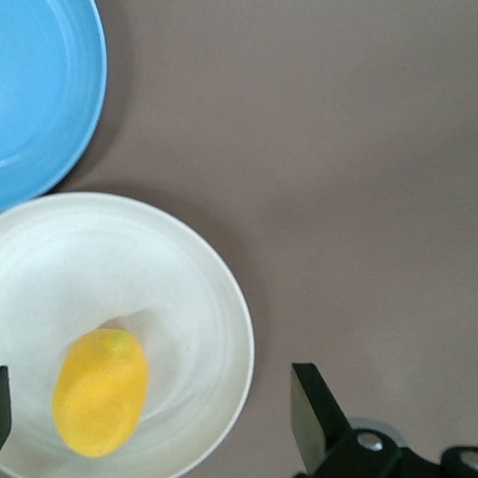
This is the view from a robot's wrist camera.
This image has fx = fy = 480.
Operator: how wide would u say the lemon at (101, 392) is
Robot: Best guess: 5.8 cm.
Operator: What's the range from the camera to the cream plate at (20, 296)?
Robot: 33.4 cm.
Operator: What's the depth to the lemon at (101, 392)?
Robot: About 28.5 cm from the camera.
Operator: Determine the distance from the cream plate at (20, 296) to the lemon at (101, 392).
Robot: Around 9.4 cm, point to point.
